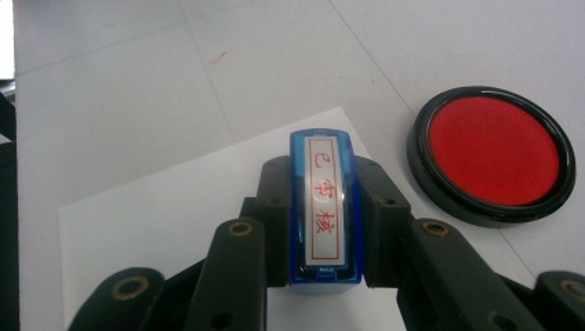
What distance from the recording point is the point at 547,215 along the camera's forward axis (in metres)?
0.121

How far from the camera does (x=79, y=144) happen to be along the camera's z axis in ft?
0.517

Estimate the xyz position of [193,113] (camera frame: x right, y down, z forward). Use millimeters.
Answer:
(-53, -28, 163)

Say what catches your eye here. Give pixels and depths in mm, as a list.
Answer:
- blue stamp (324, 207): 87 mm

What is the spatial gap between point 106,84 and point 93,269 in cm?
10.4

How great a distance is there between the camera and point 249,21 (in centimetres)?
19.2

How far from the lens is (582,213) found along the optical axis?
0.434ft

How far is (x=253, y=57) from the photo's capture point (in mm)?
178

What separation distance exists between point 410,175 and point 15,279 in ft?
0.610

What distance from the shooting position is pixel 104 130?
0.161 m

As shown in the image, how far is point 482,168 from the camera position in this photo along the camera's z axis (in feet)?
0.426

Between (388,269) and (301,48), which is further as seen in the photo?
(301,48)

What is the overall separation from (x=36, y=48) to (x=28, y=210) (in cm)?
11.1

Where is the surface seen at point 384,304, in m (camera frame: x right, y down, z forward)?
(0.037, 0.056, 0.120)

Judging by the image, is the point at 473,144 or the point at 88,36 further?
the point at 88,36

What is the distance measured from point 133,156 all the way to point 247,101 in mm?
66

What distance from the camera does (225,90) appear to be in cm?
16.9
